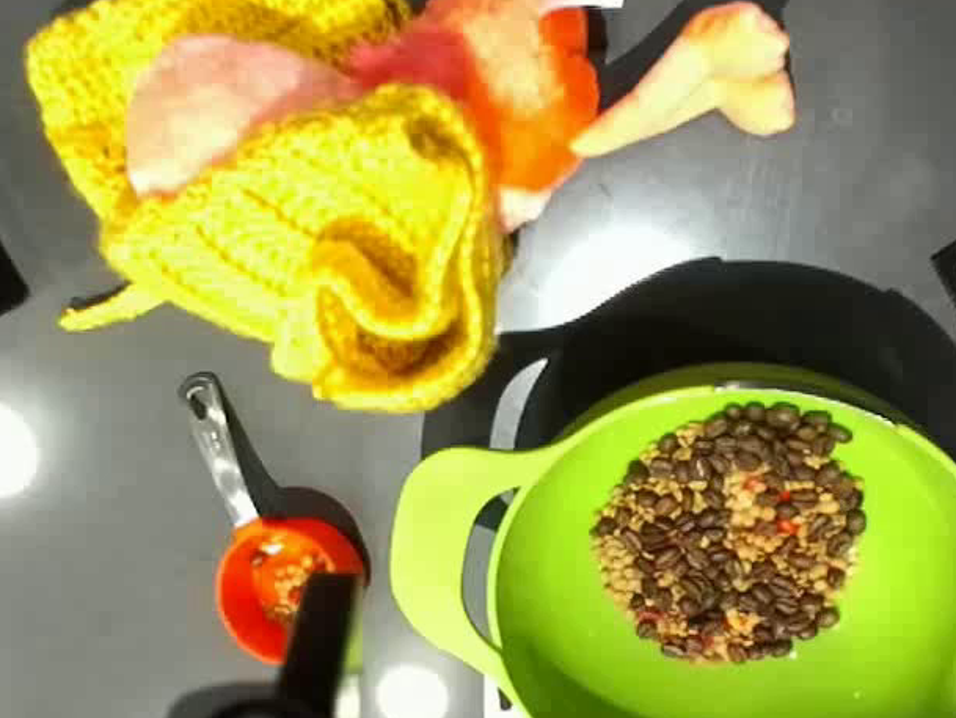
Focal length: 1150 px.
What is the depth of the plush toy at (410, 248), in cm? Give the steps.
True span ≈ 13.1 cm
Edges: (410, 19), (410, 410)
Span in pixels = 410 - 19 = 391 px
Distance = focal length * true span / span in pixels = 1150 * 13.1 / 391 = 38.5 cm
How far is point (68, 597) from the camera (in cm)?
57.8
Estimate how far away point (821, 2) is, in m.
0.413
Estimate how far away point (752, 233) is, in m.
0.450
